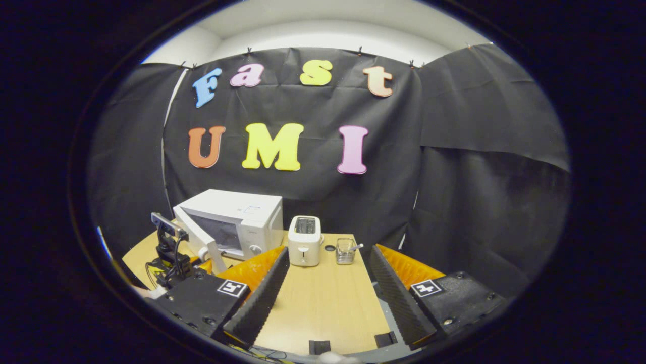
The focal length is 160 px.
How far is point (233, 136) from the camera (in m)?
0.858
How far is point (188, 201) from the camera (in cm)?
55.4
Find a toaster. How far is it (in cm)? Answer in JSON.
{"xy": [304, 241], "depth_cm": 56.2}
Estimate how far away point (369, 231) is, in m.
1.007
